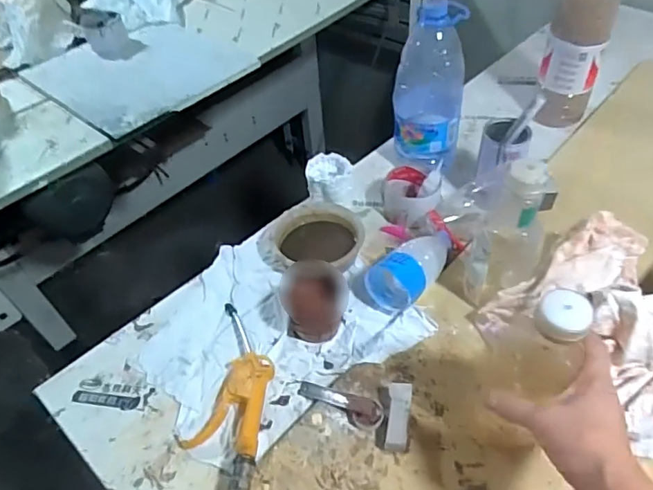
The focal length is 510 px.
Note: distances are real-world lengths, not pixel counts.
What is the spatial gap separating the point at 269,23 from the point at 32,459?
132.1 cm

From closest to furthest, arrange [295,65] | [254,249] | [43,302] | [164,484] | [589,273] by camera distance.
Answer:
[164,484], [589,273], [254,249], [43,302], [295,65]

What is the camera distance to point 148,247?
1972 millimetres

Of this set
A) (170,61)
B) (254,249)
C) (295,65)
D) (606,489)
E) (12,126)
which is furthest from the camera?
(295,65)

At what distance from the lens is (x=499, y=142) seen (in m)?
0.709

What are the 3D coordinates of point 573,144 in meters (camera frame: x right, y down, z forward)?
(0.412, -0.166, 0.863)

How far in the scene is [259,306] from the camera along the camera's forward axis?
677 millimetres

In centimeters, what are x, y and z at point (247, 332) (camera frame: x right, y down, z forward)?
(-10.0, 11.2, 64.6)

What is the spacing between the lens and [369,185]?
842 millimetres

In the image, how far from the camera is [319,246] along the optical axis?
73.8cm

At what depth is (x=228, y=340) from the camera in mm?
644

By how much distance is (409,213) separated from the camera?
750 mm

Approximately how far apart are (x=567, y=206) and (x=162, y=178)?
121.1cm

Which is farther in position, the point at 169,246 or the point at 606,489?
the point at 169,246

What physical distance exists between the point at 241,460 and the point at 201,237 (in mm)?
1642

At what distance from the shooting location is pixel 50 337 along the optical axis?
4.931 feet

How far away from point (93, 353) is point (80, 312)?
53.35 inches

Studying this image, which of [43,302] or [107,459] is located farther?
[43,302]

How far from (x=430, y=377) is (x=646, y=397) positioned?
0.725ft

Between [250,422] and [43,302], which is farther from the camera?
[43,302]

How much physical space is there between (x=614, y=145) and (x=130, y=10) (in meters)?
1.083

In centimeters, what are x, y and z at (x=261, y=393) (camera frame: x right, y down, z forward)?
(-7.2, 16.4, 55.7)

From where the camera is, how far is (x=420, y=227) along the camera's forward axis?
0.741 meters
